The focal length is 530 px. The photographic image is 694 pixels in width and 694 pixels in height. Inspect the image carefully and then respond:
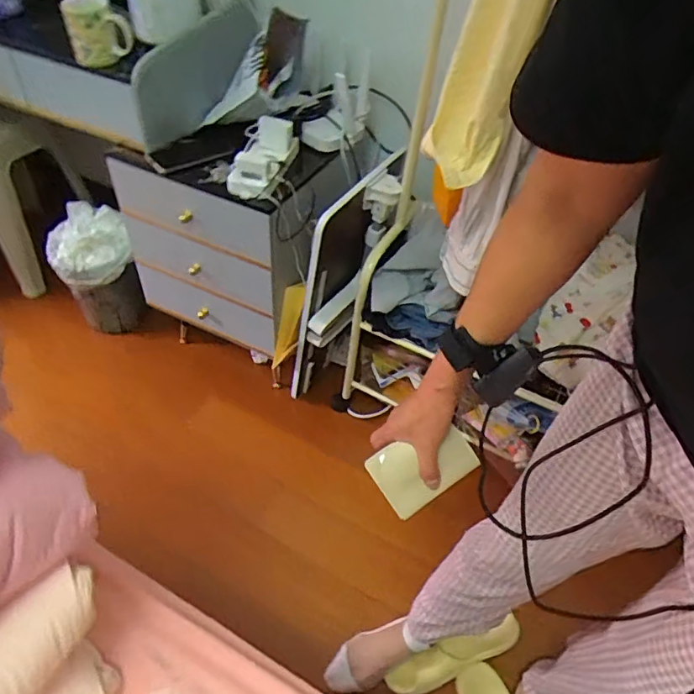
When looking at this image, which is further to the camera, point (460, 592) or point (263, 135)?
point (263, 135)

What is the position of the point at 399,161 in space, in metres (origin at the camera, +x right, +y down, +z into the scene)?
(0.113, -0.400, 1.146)

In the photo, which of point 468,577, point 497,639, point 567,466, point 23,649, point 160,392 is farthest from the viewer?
point 160,392

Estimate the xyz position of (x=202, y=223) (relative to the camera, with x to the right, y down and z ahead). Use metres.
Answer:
(-0.295, -0.252, 1.081)

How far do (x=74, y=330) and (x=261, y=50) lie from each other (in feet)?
3.072

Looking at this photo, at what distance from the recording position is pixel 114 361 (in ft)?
4.922

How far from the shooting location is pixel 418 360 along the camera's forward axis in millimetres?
1196

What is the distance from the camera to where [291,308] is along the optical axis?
1225 mm

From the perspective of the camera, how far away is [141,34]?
1.178m

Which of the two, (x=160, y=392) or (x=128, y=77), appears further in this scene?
(x=160, y=392)

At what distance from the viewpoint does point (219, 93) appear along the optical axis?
4.047 feet

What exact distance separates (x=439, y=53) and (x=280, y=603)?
3.471 feet

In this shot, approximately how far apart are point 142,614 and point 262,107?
885mm

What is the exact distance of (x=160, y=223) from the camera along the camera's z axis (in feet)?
3.717

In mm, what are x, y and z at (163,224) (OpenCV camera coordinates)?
(-392, -261, 1132)

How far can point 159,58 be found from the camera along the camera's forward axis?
3.295 feet

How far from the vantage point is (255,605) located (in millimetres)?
1027

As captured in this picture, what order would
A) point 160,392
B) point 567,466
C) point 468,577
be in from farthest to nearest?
point 160,392 > point 468,577 > point 567,466

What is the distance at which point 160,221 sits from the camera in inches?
44.54

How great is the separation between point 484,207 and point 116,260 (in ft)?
3.121

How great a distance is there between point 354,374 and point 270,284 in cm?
33.0

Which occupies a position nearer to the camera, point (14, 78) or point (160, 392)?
point (14, 78)

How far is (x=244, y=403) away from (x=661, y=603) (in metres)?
1.051
